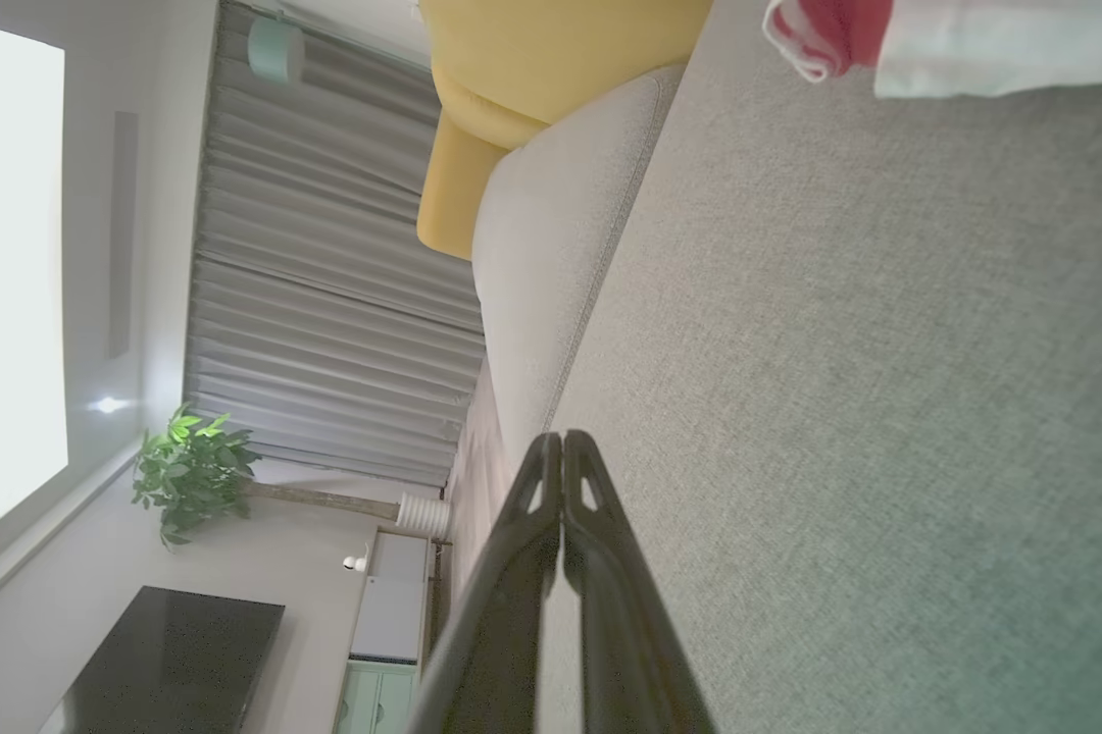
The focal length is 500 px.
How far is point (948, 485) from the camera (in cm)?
11.9
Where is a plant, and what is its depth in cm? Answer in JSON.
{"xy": [192, 475], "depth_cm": 301.8}
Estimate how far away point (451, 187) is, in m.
2.59
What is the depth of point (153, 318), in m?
3.37
